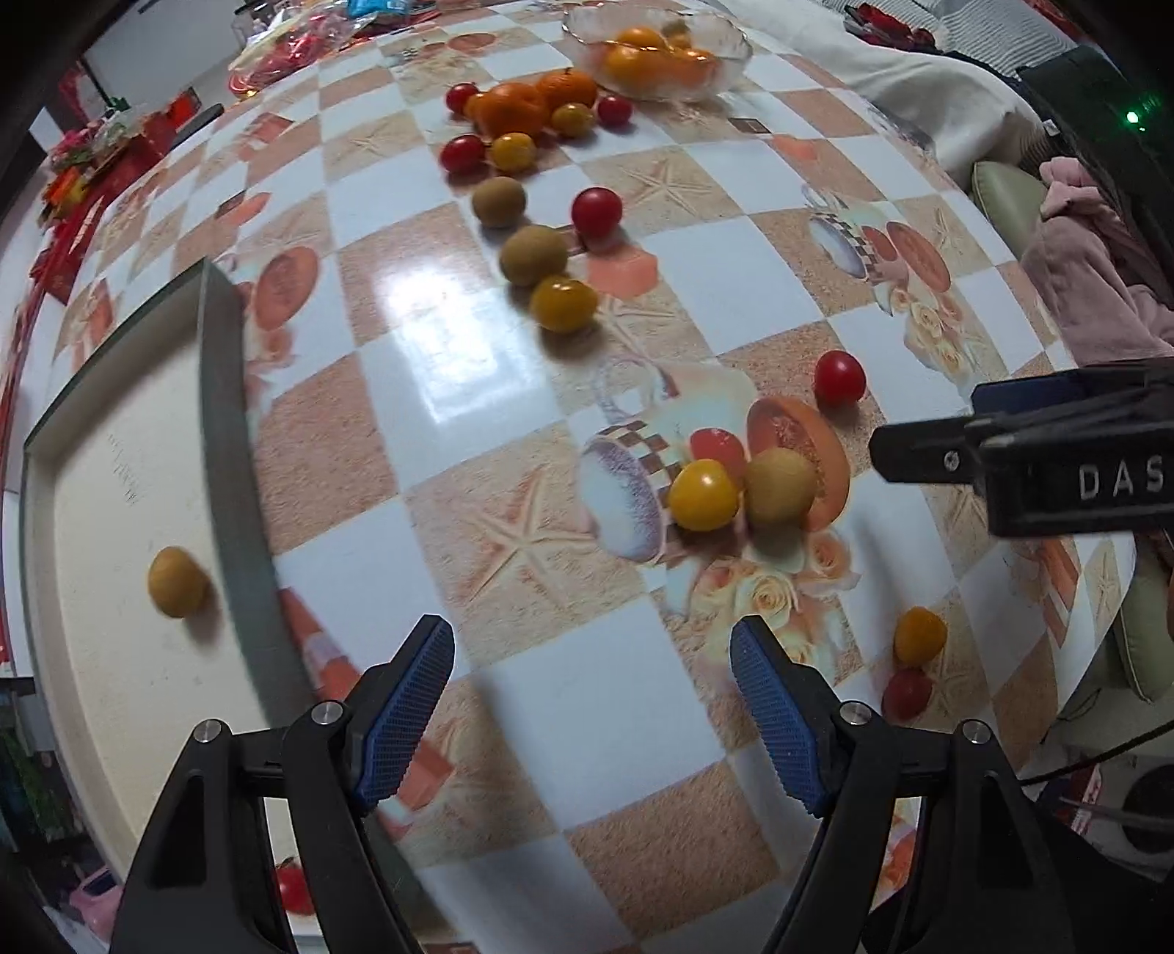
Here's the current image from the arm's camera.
(1) The yellow cherry tomato at <703, 494> won't move. To reach it, does the tan round fruit at <536, 249> go up or down in the image?
Solution: down
(2) When the tan round fruit at <536, 249> is moved to the red cherry tomato at <841, 382>, does it go right or left in the photo?
Solution: right
(3) Is the yellow cherry tomato at <703, 494> narrower than a width of 1 centimetre?
Solution: no
